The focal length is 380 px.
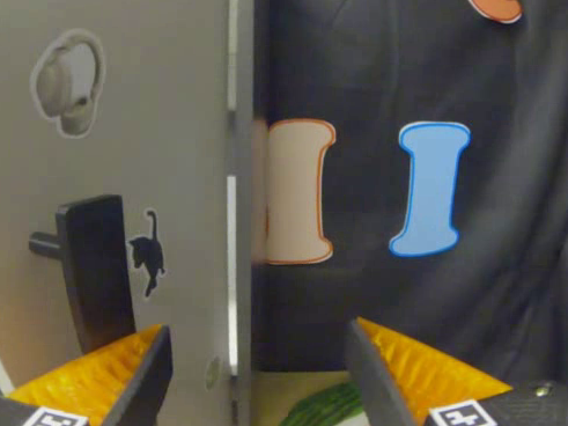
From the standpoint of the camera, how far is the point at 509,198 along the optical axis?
0.791m

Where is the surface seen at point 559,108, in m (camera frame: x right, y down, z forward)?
(0.704, -0.269, 0.716)

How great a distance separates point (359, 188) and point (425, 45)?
37.8 cm

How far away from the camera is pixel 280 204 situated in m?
0.762

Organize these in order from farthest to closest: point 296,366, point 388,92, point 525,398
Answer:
point 296,366 > point 388,92 > point 525,398

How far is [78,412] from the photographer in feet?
0.246

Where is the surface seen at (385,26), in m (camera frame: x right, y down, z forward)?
(0.222, -0.432, 0.664)

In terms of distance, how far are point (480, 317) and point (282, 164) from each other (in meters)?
0.727

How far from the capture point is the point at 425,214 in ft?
2.604

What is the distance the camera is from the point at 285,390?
0.836 metres

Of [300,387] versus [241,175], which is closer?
[241,175]

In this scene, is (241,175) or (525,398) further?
(241,175)

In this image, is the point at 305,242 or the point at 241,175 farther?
the point at 305,242

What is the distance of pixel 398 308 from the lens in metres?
0.867

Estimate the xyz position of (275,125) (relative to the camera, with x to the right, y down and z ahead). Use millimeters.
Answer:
(-15, -194, 712)

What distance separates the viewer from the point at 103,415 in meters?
0.077

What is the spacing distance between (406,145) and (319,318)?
1.608 ft

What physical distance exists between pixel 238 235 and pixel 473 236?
2.222ft

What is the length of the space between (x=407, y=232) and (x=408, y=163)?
173 millimetres

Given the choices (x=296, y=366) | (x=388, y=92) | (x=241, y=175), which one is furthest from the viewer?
(x=296, y=366)

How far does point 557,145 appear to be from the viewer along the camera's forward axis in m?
0.741

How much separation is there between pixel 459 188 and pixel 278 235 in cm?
42.6

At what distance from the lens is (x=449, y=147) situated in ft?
2.457
